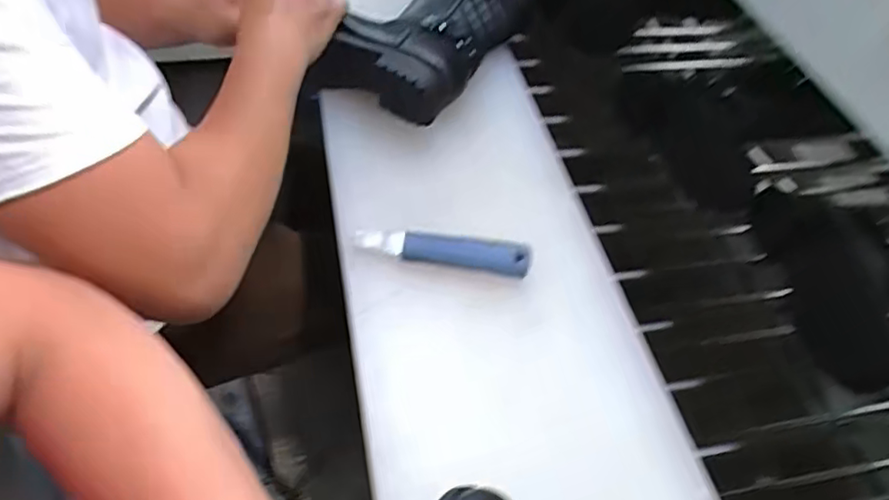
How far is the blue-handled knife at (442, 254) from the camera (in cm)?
54.8
